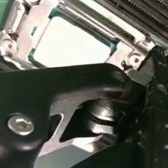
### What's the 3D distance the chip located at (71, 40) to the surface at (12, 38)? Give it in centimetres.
around 4.2 cm

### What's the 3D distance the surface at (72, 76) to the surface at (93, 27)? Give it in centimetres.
around 7.8 cm

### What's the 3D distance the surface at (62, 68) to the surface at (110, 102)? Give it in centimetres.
around 2.1 cm

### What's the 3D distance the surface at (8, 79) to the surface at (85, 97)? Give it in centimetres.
around 2.5 cm

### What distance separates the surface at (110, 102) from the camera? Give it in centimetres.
around 10.7 cm

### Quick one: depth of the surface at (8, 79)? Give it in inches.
around 3.4 in

